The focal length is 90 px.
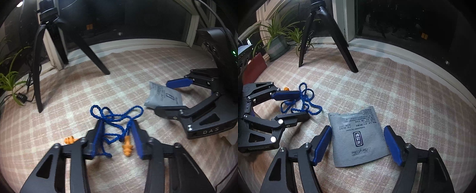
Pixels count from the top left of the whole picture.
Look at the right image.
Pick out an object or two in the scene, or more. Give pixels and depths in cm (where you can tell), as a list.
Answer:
- red board (254, 66)
- cord (303, 100)
- white sill (409, 55): 21.3 cm
- grey foil sachet (358, 136): 10.7 cm

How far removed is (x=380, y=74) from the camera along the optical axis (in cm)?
18.6

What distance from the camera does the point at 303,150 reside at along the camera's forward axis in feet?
0.20

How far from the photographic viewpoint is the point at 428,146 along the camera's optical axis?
10.0 centimetres

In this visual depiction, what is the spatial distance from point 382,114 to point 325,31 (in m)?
0.38

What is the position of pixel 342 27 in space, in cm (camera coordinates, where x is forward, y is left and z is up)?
(20.9, 4.4, 22.9)

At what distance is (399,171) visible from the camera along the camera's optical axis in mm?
86

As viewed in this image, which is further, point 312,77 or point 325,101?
point 312,77

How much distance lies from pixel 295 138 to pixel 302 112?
1.73 inches

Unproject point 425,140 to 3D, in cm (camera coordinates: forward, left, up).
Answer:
(10.6, -10.9, -6.0)

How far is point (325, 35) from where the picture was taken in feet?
0.95

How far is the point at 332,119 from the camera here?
12.0cm

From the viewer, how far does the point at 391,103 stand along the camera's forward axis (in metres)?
0.14

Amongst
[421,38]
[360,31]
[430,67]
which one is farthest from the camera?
[360,31]

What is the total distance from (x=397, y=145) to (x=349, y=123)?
0.06m

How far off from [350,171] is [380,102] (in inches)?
4.40

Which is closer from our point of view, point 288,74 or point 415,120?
point 415,120

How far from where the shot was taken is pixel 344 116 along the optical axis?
0.12 meters
